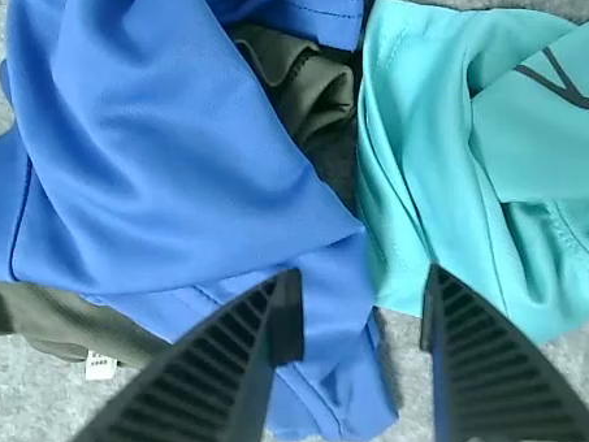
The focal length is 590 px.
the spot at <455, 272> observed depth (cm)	22
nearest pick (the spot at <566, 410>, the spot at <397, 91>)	spot at <566, 410>
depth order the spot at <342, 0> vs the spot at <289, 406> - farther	spot at <289, 406>
